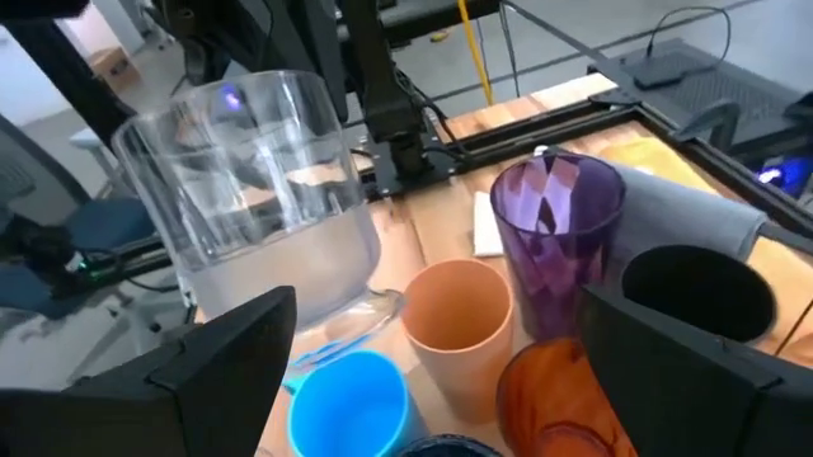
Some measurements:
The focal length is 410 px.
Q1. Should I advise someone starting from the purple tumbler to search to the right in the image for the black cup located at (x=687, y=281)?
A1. Yes.

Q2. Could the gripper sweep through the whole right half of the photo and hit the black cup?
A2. Yes.

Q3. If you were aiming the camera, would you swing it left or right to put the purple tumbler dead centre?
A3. Right.

